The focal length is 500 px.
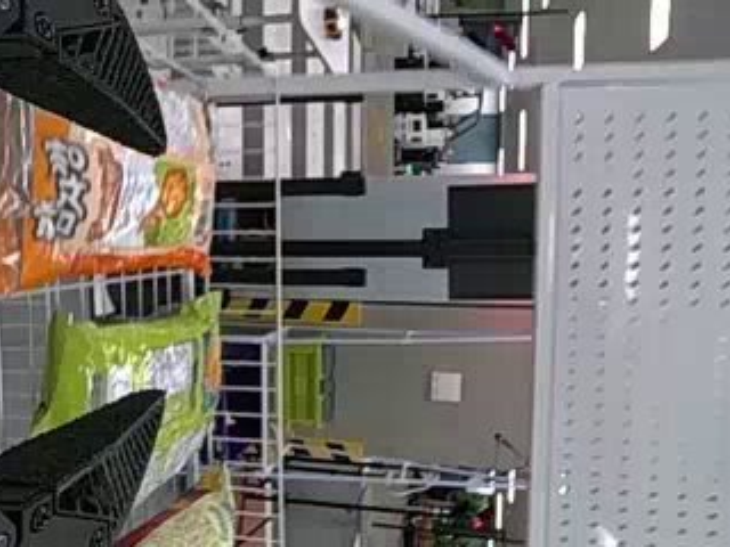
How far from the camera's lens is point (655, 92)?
1.400ft

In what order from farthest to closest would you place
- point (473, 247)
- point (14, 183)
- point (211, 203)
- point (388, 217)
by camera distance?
point (388, 217) > point (473, 247) > point (211, 203) > point (14, 183)

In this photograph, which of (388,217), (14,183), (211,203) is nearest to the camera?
(14,183)

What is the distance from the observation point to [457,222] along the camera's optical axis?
1420 mm

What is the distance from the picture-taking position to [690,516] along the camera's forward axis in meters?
0.45

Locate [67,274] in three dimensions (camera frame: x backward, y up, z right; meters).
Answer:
(-0.308, -0.001, -0.188)

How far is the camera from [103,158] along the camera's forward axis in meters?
0.30

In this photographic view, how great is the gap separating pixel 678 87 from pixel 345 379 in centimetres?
196.1

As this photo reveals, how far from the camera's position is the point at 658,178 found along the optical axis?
0.43 metres

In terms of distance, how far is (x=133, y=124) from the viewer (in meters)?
0.16

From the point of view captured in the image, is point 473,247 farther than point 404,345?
No

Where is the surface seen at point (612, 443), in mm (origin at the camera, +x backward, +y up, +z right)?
(-453, -156, 227)

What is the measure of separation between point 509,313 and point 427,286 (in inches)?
14.68

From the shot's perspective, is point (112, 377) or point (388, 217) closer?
point (112, 377)

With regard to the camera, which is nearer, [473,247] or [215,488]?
[215,488]

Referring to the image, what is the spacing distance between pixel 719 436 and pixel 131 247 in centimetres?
51.5

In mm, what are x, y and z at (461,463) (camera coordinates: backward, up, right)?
(-2140, -825, 419)

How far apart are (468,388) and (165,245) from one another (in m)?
1.93

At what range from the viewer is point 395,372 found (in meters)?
2.19

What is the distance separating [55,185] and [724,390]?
21.29 inches

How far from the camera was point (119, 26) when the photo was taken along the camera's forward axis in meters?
0.14

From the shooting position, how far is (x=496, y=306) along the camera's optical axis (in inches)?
84.38

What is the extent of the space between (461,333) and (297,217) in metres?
0.87
